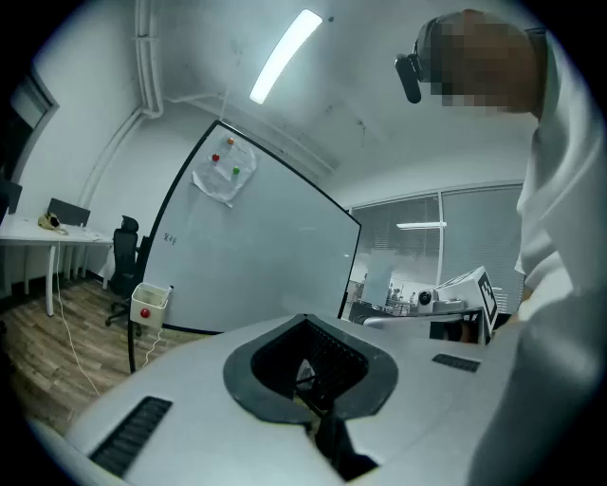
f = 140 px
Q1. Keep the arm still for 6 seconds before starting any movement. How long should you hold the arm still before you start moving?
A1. 6 seconds

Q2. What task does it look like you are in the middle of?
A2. No clear task is visible

Q3. Nearer to camera: the whiteboard at (x=257, y=256), or the point at (x=382, y=234)?
A3. the whiteboard at (x=257, y=256)

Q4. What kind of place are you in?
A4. You are in an office-like room with a wood-look floor.

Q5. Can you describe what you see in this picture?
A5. A wide-angle view of a room shows a large board on a stand with a sheet held up by colored magnets, a desk and office chair on the left, and a person in a light top with a blurred face on the right.

